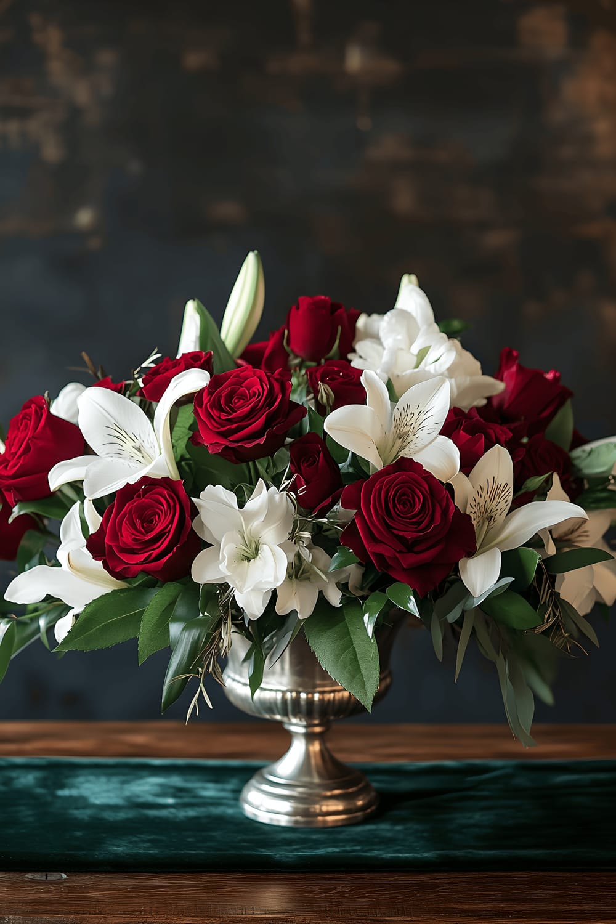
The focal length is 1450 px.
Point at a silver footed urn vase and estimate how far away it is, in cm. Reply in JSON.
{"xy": [307, 725], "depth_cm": 114.5}
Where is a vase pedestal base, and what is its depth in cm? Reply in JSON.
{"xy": [308, 785], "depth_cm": 114.2}
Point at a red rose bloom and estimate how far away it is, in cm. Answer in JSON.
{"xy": [407, 525], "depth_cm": 97.6}
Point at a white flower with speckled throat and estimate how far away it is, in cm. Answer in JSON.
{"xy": [497, 517], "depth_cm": 103.1}
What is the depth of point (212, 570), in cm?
99.5
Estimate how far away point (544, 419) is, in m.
1.159
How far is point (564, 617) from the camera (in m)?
1.060
